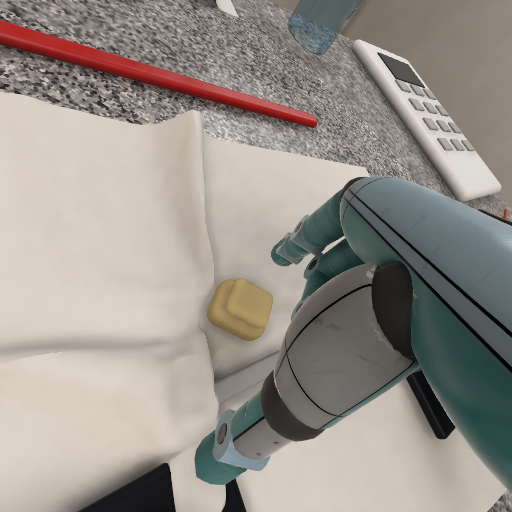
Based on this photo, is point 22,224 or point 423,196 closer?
point 423,196

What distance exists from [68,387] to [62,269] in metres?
0.082

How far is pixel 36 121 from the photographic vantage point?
263mm

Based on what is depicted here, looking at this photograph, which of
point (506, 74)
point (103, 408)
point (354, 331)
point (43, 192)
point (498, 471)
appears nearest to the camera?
point (498, 471)

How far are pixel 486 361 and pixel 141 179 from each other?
29.3 cm

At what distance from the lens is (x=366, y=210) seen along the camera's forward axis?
0.111 meters

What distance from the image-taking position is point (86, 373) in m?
0.187

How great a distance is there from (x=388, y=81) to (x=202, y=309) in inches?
29.71

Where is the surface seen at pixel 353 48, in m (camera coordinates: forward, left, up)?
(0.790, -0.242, 0.516)

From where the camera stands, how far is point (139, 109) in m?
0.334

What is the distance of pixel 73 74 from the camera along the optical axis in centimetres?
31.0

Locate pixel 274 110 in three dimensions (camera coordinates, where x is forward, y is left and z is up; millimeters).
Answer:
(449, -26, 206)

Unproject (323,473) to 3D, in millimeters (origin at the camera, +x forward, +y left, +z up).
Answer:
(254, -54, -174)

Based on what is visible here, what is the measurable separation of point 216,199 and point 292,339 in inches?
9.89

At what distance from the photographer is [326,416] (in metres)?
0.099

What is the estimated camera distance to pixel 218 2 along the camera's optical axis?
0.543 m

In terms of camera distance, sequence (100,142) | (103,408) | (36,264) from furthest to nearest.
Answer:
(100,142), (36,264), (103,408)

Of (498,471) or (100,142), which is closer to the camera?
(498,471)

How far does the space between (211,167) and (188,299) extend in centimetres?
16.0

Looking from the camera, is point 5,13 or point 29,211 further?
point 5,13

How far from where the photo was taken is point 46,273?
21.8 centimetres

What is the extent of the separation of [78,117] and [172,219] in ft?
0.413

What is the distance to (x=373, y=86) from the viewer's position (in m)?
0.764
